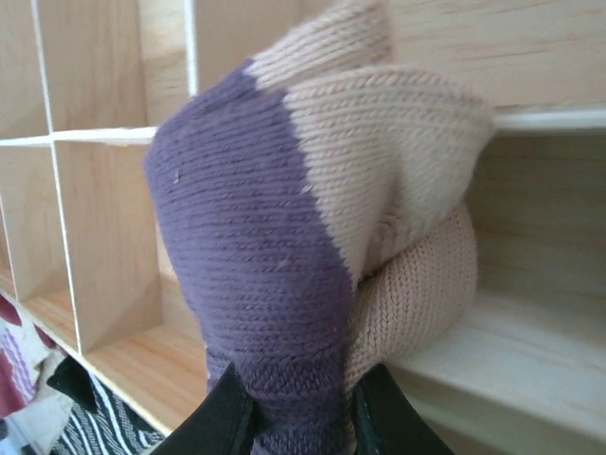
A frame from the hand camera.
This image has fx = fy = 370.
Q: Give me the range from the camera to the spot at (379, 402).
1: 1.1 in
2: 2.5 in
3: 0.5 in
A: 2
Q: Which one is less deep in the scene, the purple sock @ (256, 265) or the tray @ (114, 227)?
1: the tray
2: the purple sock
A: 2
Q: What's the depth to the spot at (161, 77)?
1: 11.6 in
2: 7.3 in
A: 2
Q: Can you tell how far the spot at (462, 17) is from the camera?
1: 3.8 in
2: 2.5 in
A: 1
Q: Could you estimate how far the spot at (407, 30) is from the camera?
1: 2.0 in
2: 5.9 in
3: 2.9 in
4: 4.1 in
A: 4
